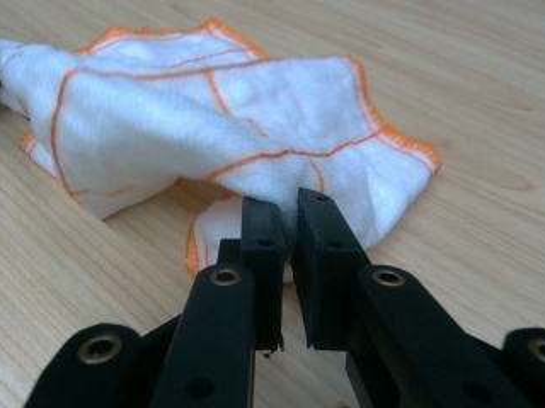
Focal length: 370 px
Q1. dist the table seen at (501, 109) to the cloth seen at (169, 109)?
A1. ~20.6 cm

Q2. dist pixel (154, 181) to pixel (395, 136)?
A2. ~12.5 cm

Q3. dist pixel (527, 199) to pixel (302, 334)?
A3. ~13.2 cm

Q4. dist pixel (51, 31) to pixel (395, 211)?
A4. ~24.6 cm

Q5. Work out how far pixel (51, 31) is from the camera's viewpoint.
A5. Somewhere near 23.8 cm.

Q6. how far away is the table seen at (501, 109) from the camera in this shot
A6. Approximately 22.6 cm.

